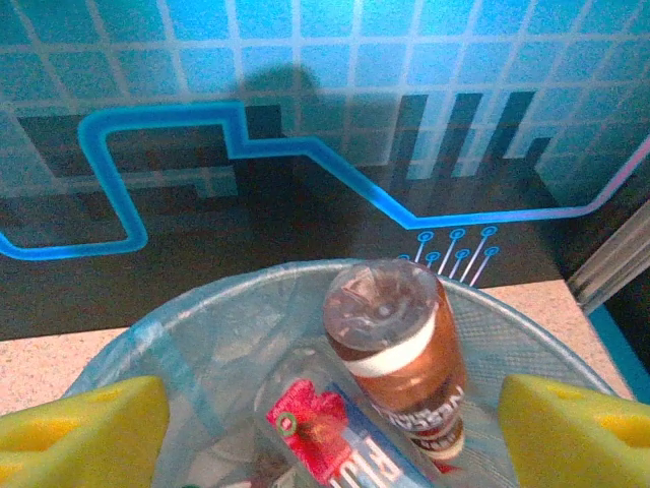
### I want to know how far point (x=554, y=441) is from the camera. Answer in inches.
about 2.9 inches

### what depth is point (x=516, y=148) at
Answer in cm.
about 34.6 centimetres

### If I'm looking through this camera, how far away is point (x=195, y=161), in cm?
about 30.8 centimetres

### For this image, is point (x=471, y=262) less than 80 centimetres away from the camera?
yes

